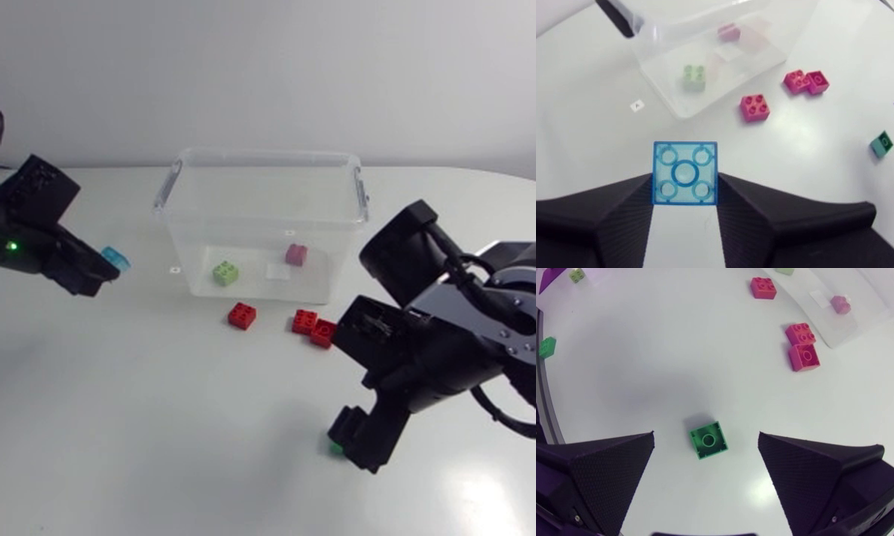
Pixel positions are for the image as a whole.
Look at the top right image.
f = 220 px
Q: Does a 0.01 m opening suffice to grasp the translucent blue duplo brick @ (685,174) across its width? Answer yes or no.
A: No
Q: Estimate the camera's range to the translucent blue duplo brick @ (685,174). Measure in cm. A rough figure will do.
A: 10 cm
